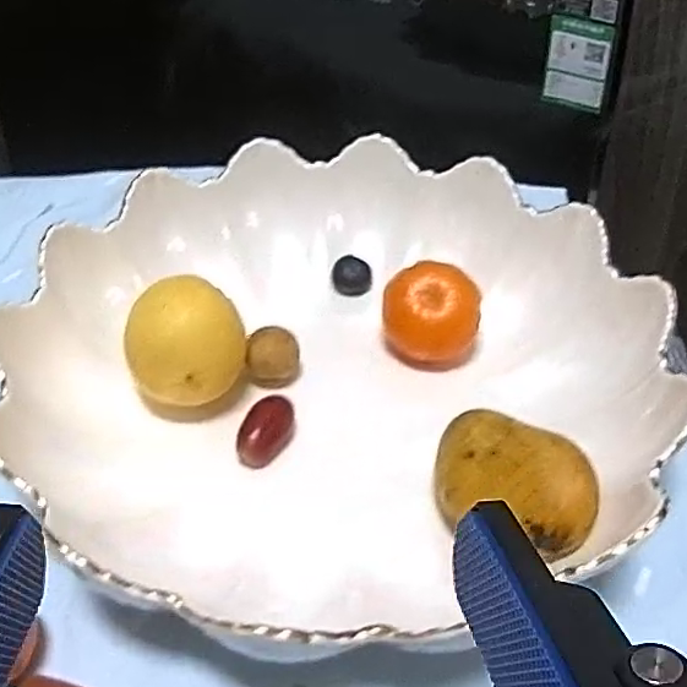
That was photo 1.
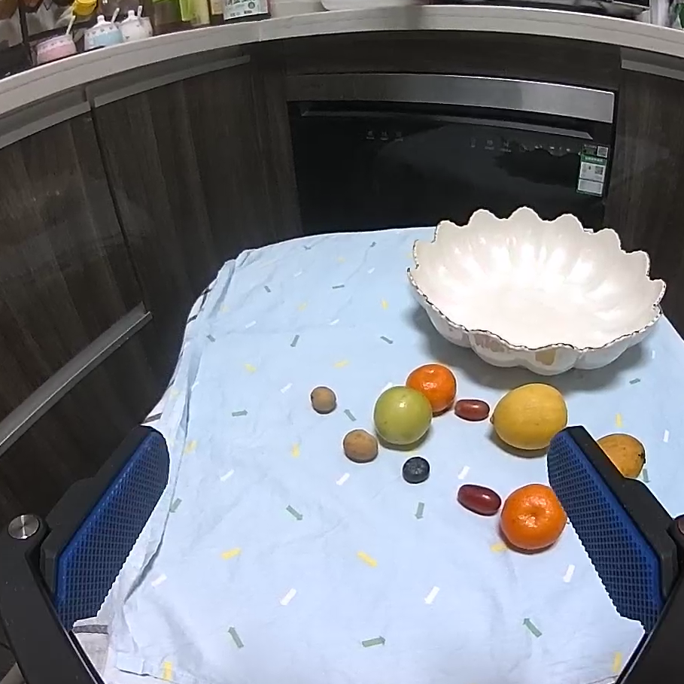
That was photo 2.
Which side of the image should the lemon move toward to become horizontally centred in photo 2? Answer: left
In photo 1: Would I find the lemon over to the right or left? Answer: left
